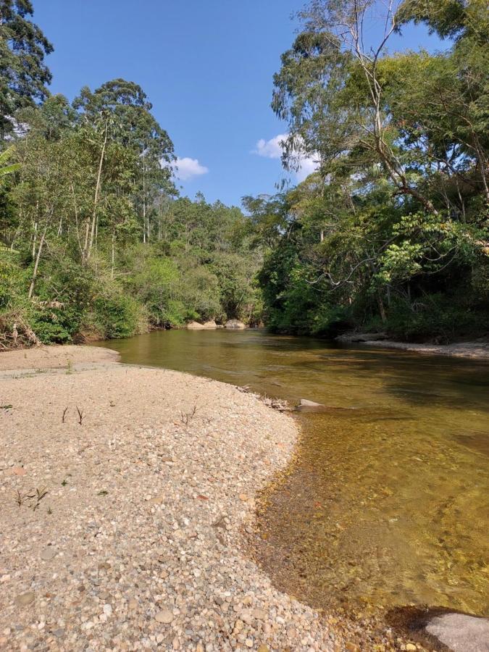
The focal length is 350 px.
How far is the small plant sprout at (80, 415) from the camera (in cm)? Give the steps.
Opposite edges: (79, 407), (81, 425)
Actual span ~ 30.2 cm
Apparent span = sqrt((81 - 79)**2 + (425 - 407)**2) = 18 px
Depth = focal length * actual span / apparent span = 350 * 30.2 / 18 = 587.2 cm
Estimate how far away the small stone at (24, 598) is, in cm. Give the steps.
Opposite edges: (14, 602), (35, 596)
Actual span ~ 15.0 cm
Apparent span = sqrt((35 - 14)**2 + (602 - 596)**2) = 22 px
Depth = focal length * actual span / apparent span = 350 * 15.0 / 22 = 238.6 cm
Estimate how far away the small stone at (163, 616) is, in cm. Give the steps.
Opposite edges: (154, 617), (173, 617)
Actual span ~ 13.1 cm
Apparent span = 173 - 154 = 19 px
Depth = focal length * actual span / apparent span = 350 * 13.1 / 19 = 241.3 cm
